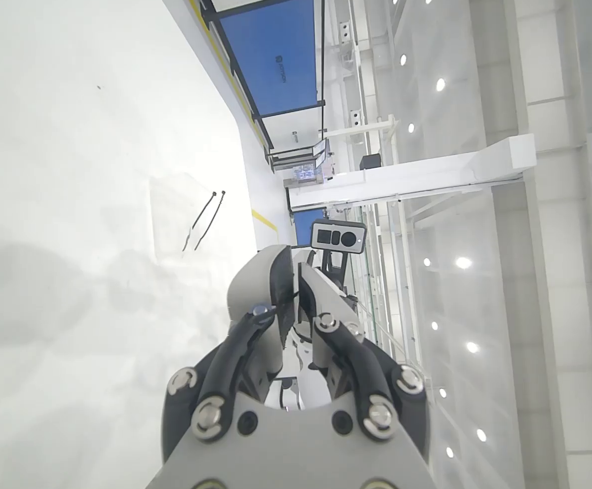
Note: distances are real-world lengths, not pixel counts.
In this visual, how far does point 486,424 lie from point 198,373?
4692 mm

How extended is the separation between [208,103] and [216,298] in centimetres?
37.4

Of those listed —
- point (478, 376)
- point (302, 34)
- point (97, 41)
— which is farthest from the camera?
point (478, 376)

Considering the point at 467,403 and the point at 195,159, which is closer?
the point at 195,159

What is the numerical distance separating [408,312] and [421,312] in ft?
0.892

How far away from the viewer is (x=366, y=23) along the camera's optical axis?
4.320 m

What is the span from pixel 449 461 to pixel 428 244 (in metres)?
3.833

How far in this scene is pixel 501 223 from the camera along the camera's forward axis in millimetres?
2813

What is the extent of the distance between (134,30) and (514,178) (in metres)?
3.533

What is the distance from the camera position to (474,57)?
111.33 inches

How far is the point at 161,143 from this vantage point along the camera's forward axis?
0.979 feet

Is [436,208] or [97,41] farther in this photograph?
[436,208]

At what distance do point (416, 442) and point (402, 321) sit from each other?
5297mm

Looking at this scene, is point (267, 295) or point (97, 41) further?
point (97, 41)

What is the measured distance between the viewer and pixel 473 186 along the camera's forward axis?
9.384 feet

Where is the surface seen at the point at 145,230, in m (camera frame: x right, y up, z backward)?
(-0.163, 0.015, -0.246)

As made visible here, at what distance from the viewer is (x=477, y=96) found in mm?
2815

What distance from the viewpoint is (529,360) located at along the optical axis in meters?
2.458

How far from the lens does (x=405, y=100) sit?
4211 millimetres

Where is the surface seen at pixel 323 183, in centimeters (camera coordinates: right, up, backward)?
(44.4, 95.3, -370.0)

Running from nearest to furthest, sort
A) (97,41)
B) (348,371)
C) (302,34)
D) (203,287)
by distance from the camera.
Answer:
1. (348,371)
2. (97,41)
3. (203,287)
4. (302,34)

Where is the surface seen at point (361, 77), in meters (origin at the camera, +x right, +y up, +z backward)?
(1.191, 3.050, -4.388)

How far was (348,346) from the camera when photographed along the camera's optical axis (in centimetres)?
7.7
